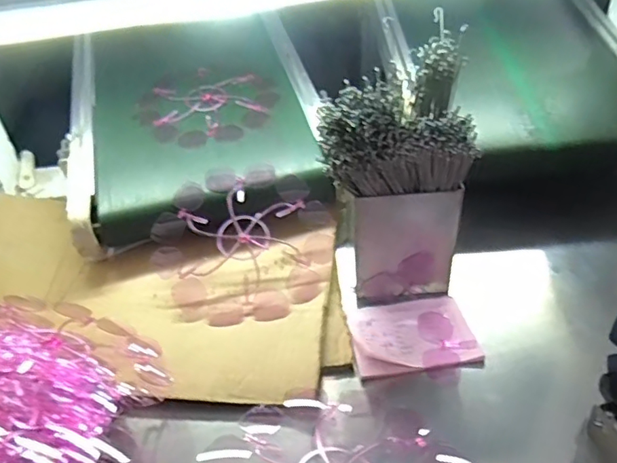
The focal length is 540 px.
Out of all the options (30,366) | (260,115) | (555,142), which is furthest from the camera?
(260,115)

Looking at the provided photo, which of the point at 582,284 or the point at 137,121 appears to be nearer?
the point at 582,284

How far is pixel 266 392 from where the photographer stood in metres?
0.71

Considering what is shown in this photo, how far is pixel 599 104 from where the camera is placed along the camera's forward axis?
1.01 meters

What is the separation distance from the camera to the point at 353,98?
655mm

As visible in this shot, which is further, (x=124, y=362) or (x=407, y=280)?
(x=407, y=280)

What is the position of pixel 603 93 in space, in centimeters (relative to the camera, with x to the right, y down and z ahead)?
(55.7, -26.1, 102.2)

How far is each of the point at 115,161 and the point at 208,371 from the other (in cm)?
44.5

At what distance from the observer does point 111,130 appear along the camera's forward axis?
102.7 centimetres

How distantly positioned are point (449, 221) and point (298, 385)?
0.32m

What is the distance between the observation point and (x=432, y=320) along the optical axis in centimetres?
80.5

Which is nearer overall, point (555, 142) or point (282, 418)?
point (282, 418)

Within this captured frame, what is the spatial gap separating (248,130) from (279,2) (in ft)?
3.87

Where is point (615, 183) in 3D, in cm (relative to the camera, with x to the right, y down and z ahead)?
(58.1, -9.0, 102.2)

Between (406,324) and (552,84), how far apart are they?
0.58 meters

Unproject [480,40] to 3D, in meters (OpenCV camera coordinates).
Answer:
(0.340, -0.379, 1.071)

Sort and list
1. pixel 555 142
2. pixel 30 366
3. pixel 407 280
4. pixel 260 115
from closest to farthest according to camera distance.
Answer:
1. pixel 30 366
2. pixel 407 280
3. pixel 555 142
4. pixel 260 115

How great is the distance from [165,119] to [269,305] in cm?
45.4

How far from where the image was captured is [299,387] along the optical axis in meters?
0.71

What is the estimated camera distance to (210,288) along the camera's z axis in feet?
2.78

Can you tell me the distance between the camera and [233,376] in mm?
736

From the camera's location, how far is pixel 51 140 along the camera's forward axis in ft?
3.76

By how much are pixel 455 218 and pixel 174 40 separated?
688 mm
